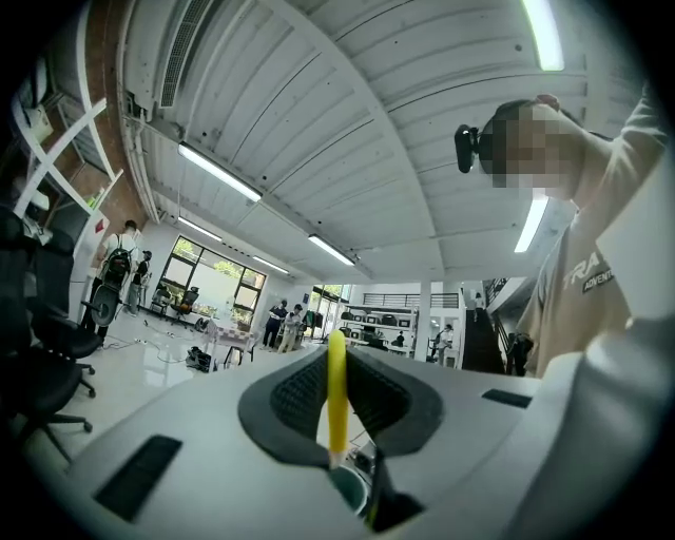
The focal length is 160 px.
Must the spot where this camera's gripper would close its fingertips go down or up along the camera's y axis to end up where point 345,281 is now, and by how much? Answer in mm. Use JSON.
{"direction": "down", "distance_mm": 319}

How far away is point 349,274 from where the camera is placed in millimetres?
4889

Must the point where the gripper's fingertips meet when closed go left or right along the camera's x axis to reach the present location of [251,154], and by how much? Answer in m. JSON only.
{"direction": "left", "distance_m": 1.093}

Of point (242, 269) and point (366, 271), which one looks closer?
point (366, 271)

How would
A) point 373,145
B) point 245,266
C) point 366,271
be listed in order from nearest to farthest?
1. point 373,145
2. point 366,271
3. point 245,266

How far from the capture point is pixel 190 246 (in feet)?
13.524

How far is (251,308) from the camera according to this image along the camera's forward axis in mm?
5470

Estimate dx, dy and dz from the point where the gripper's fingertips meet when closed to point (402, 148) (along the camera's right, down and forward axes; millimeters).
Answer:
(567, -1111, 1033)

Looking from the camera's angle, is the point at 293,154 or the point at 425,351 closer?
the point at 293,154

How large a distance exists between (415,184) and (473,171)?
704mm

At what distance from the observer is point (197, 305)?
4.183 meters

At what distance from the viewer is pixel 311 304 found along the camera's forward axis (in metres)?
5.255

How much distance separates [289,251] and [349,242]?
5.982ft

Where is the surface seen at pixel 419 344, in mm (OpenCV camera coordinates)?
(1835, 1682, 3124)

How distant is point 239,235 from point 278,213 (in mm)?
1852

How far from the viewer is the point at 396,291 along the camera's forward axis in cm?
596.4

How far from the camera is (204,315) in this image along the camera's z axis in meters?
4.295

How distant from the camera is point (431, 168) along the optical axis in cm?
140.1

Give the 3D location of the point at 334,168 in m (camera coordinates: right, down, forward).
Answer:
(-0.020, -1.201, 1.718)

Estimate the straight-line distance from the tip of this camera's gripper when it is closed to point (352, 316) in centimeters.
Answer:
423.4

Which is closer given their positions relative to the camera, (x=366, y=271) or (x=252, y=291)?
(x=366, y=271)

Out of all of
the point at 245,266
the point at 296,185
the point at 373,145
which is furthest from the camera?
the point at 245,266

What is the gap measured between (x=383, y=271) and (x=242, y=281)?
480.2 cm

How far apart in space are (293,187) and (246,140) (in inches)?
34.64

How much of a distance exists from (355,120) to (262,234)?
3191 millimetres

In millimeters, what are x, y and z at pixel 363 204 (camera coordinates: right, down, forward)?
(384, -932, 2182)

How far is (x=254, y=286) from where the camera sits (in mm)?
5558
